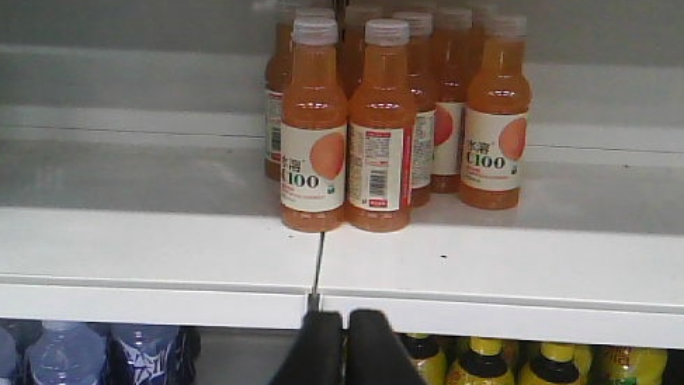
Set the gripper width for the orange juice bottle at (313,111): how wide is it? ~0.058 metres
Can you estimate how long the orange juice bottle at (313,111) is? ~0.196 metres
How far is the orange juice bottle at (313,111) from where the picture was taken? ~0.623 metres
